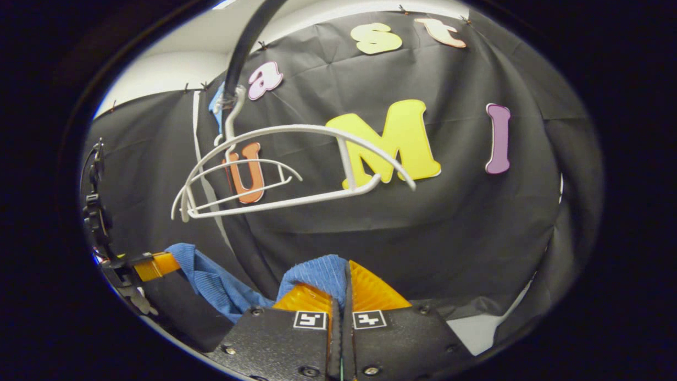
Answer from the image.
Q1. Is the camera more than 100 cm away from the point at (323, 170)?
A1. No

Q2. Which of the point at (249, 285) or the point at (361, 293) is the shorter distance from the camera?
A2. The point at (361, 293)

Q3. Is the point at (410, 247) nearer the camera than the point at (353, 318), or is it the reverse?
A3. The point at (353, 318)

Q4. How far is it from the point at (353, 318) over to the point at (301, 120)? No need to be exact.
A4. 71 cm

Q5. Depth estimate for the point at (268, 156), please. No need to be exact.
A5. 73 cm

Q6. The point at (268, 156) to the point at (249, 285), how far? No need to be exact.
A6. 93 cm

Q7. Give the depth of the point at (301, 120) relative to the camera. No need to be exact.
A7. 64 cm

